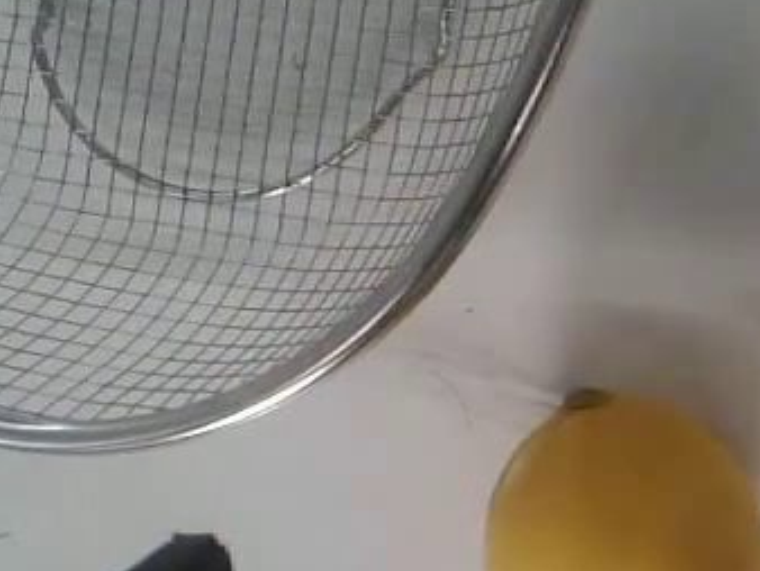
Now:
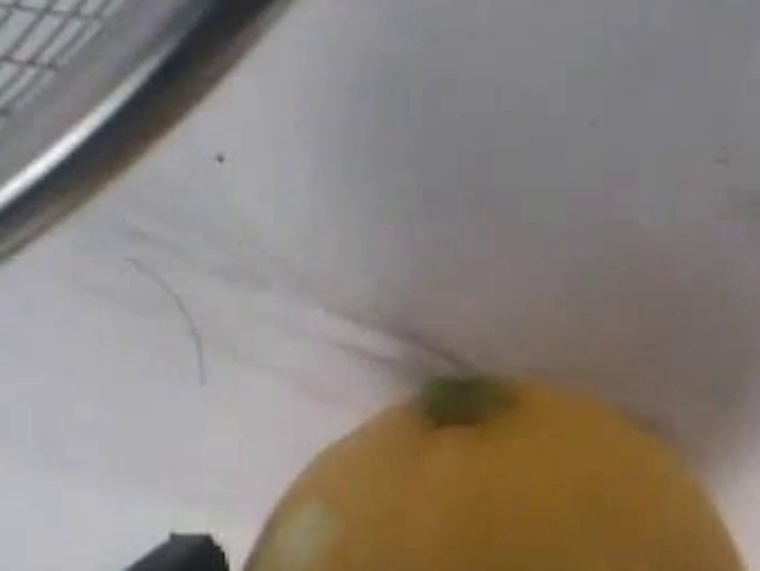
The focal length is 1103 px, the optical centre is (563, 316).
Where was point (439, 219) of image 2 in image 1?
[585, 326]
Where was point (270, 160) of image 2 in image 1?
[495, 307]
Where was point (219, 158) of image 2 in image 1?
[469, 310]
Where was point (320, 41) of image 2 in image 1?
[515, 242]
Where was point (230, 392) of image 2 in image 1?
[484, 437]
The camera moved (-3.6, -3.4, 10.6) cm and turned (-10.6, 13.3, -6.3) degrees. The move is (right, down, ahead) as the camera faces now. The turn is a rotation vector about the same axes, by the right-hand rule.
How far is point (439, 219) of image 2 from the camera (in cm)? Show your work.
Same point in image 1: (585, 326)
Lens distortion: small
With the camera's turn undone = (585, 326) rotated by (10.6, -13.3, 6.3) degrees = (334, 105)
Parallax in y = 105 - 219 = -114 px
Pixels from centre = 105 - 316 = -211 px
Depth = (focal length × move down - pixels from centre × move ahead) / parallax = (1103 × (-3.4) - (-211) × 10.6) / (-114) = (-3750.2 - (-2236.6)) / (-114) = -1513.6 / (-114) = 13.3 cm
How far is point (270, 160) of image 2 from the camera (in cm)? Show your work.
Same point in image 1: (495, 307)
Lens distortion: small
With the camera's turn undone = (495, 307) rotated by (10.6, -13.3, 6.3) degrees = (238, 72)
Parallax in y = 72 - 160 = -88 px
Pixels from centre = 72 - 316 = -244 px
Depth = (focal length × move down - pixels from centre × move ahead) / parallax = (1103 × (-3.4) - (-244) × 10.6) / (-88) = (-3750.2 - (-2586.4)) / (-88) = -1163.8 / (-88) = 13.2 cm
